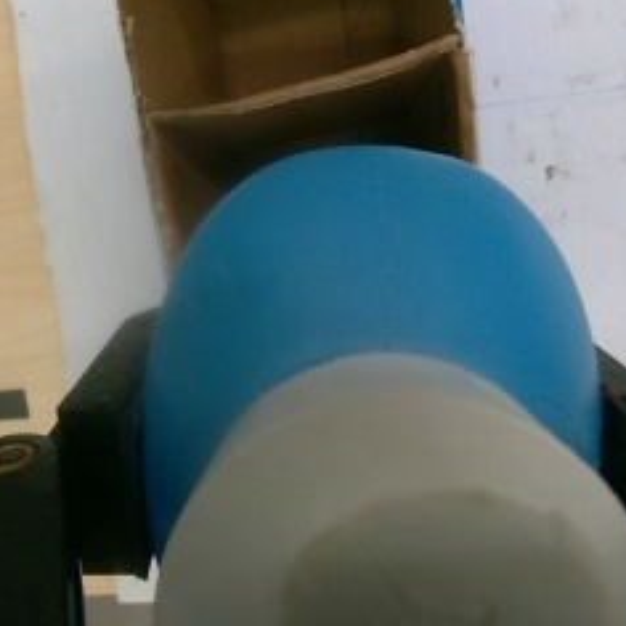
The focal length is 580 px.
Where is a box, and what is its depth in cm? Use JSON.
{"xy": [282, 72], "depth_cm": 32.2}
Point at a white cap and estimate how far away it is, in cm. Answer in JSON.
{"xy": [393, 507], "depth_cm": 5.6}
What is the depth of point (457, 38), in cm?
16.3
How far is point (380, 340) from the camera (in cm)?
8.2
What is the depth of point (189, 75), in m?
0.24
